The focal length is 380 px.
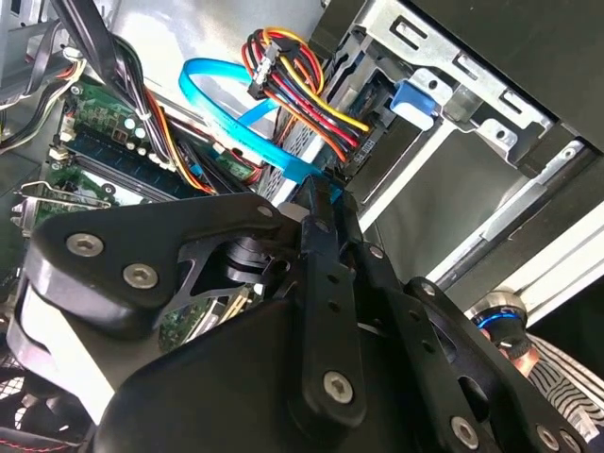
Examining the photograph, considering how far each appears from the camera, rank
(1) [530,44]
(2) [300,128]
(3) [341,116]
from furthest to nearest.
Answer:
1. (2) [300,128]
2. (3) [341,116]
3. (1) [530,44]

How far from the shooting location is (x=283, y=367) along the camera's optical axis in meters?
0.070

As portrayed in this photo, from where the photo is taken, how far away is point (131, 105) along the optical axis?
228mm

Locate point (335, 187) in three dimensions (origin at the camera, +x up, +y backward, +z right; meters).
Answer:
(0.016, -0.157, 0.015)

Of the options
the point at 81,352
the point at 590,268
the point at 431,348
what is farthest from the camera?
the point at 590,268

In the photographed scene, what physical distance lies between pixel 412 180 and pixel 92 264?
24.4cm

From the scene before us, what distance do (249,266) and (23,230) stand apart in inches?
12.00

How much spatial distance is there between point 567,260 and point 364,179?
1.141ft

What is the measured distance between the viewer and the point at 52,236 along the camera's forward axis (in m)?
0.069

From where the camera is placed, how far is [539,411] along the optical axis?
8.4cm

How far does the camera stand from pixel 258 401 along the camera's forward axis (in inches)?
2.44

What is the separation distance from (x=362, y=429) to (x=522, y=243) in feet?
0.418

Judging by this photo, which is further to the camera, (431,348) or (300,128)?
(300,128)

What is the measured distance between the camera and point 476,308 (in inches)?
16.49

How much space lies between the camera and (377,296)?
103 mm

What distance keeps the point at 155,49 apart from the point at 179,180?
0.099 m

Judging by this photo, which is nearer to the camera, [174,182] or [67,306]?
[67,306]

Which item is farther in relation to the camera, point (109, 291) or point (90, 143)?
point (90, 143)

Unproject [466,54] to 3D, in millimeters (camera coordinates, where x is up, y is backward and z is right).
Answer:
(55, -119, 53)

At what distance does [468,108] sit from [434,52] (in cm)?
3.7

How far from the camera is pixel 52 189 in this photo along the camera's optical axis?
0.300m

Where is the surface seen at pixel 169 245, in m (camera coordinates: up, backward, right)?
(-0.005, -0.081, -0.028)

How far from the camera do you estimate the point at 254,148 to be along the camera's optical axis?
15.2 centimetres
